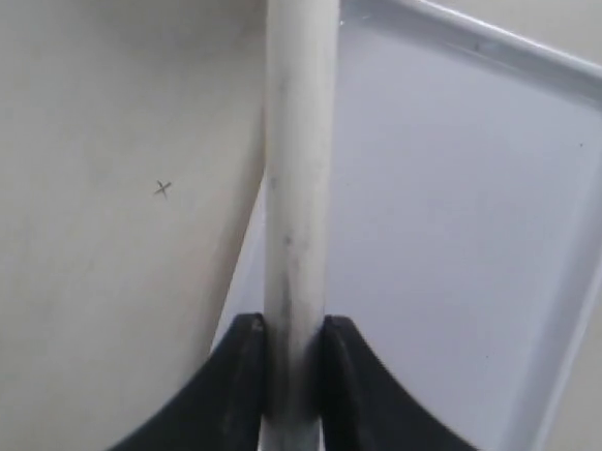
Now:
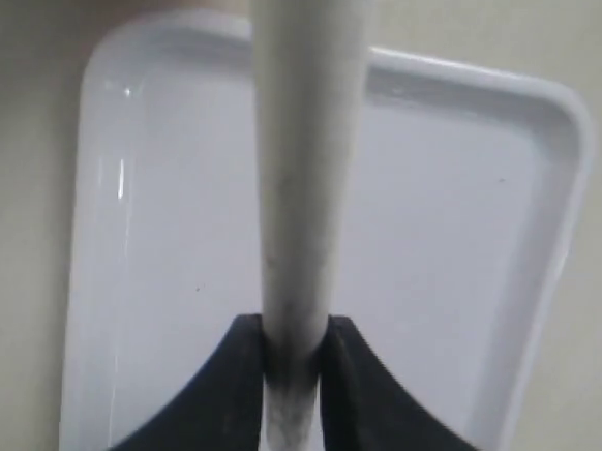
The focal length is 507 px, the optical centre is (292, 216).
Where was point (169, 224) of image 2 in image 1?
[339, 132]
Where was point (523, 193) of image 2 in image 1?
[595, 160]
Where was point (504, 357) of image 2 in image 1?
[566, 293]
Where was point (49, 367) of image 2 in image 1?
[237, 222]
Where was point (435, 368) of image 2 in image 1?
[511, 291]
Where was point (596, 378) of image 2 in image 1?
out of view
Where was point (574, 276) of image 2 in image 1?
out of view
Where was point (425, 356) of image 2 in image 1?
[504, 278]
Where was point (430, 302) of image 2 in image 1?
[514, 234]
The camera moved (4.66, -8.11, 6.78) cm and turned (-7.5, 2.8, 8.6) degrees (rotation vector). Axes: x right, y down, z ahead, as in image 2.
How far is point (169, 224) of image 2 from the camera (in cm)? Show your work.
In image 1: (339, 132)
Lens distortion: small
With the camera's turn undone = (339, 132) rotated by (7.5, -2.8, -8.6) degrees = (297, 58)
Parallax in y = 58 − 224 = -166 px
Pixels from centre = 58 − 216 = -158 px
Depth = (focal length × move down − pixels from centre × move ahead) / parallax = (507 × (-8.11) − (-158) × 6.78) / (-166) = (-4111.77 − (-1071.24)) / (-166) = -3040.53 / (-166) = 18.3 cm
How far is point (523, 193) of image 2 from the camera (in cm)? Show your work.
In image 1: (595, 160)
Lens distortion: small
With the camera's turn undone = (595, 160) rotated by (7.5, -2.8, -8.6) degrees = (554, 51)
Parallax in y = 51 − 193 = -142 px
Pixels from centre = 51 − 216 = -165 px
Depth = (focal length × move down − pixels from centre × move ahead) / parallax = (507 × (-8.11) − (-165) × 6.78) / (-142) = (-4111.77 − (-1118.7)) / (-142) = -2993.07 / (-142) = 21.1 cm
